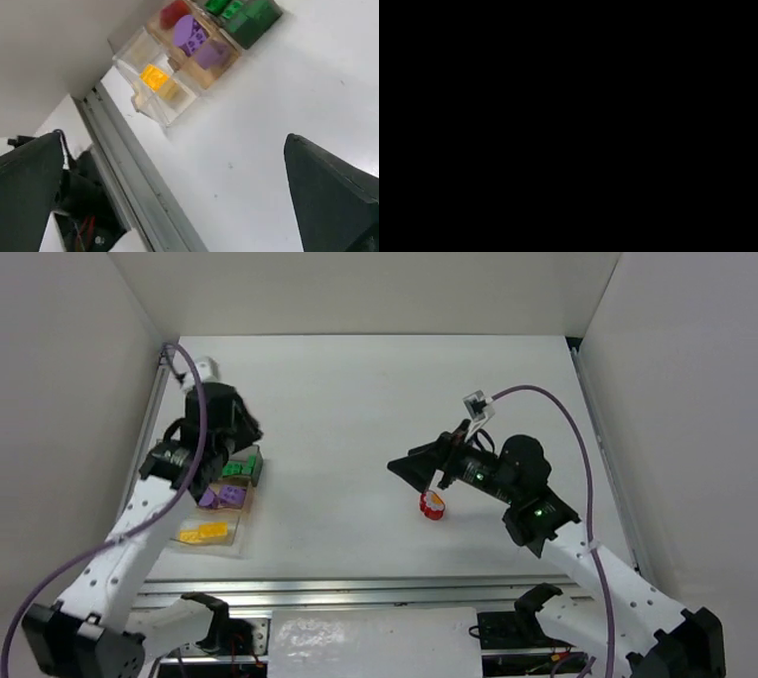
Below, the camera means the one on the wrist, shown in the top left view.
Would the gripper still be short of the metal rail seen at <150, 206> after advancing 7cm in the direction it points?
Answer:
yes
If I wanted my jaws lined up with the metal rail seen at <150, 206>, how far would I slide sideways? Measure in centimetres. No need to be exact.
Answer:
left 5cm
